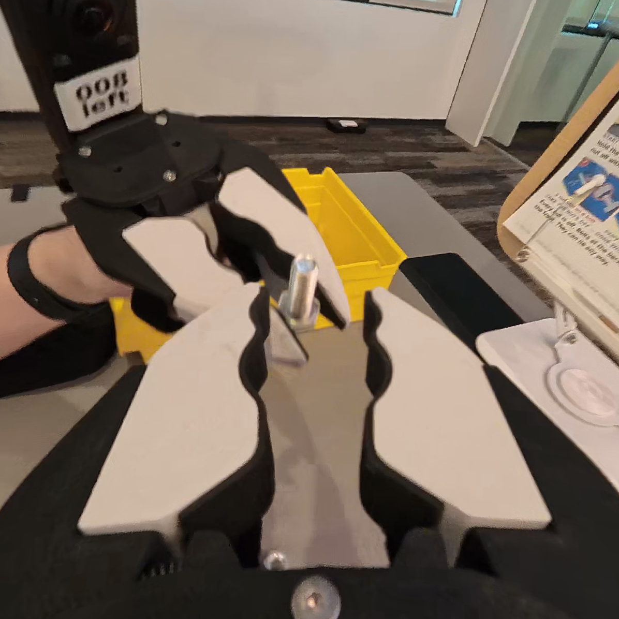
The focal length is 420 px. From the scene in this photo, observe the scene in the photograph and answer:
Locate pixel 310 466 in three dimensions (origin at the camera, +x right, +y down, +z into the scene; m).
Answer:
(0.001, 0.139, 0.369)

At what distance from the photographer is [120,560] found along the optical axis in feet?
0.19

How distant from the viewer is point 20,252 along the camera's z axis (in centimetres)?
27.7

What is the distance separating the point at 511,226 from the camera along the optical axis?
1.392ft

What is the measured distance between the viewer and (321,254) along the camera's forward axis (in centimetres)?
17.9

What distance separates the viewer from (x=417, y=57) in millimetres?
2973

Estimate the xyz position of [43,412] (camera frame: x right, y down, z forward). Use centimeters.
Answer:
(-23.4, 9.1, 37.5)

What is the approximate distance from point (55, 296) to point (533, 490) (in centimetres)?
30.0

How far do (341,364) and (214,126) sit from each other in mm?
2699

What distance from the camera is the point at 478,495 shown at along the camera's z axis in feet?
0.22

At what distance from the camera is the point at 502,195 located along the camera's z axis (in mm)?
2624

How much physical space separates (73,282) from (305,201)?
14.96 inches

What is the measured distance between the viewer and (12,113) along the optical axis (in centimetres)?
238.9

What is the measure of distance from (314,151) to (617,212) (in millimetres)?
2525

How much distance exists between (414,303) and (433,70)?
3186mm

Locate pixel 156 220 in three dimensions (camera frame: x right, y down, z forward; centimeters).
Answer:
(-6.6, -3.8, 18.2)

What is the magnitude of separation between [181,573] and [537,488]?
5.5 cm

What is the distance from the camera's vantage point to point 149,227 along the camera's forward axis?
0.589 ft
